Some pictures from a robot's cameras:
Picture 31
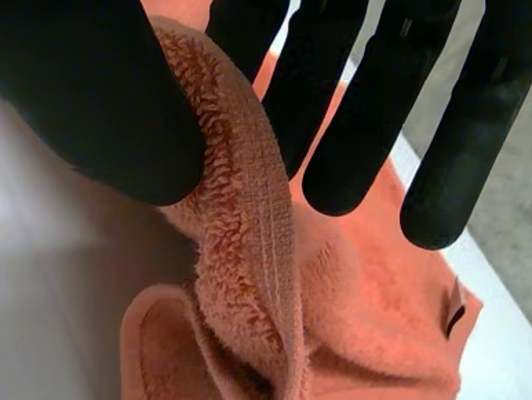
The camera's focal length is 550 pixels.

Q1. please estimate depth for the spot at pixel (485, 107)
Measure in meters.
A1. 0.119m.

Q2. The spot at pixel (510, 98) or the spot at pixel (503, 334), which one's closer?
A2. The spot at pixel (510, 98).

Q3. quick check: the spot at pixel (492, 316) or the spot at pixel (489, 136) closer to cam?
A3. The spot at pixel (489, 136).

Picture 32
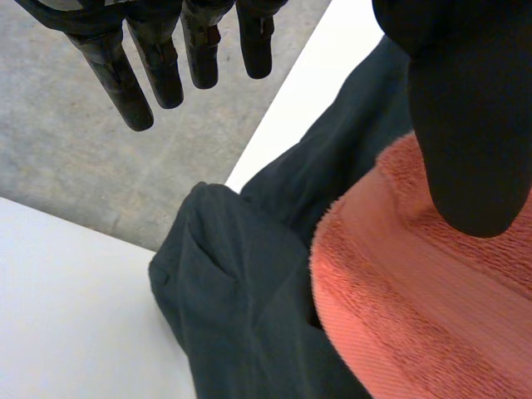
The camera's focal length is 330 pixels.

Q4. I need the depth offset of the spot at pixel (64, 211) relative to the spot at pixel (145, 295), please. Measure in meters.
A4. 0.074m.

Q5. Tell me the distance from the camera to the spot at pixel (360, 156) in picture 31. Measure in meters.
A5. 0.135m.

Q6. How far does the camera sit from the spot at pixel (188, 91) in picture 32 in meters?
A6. 0.529m.

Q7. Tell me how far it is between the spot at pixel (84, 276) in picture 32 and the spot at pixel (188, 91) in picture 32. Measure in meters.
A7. 0.318m.

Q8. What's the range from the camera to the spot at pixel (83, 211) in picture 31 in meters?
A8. 0.208m.

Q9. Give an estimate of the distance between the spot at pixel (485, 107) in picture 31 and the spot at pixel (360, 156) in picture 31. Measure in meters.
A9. 0.031m.

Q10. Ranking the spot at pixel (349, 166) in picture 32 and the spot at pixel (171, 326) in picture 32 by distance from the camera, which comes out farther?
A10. The spot at pixel (171, 326) in picture 32.

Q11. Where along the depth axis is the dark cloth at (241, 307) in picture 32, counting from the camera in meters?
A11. 0.283m.

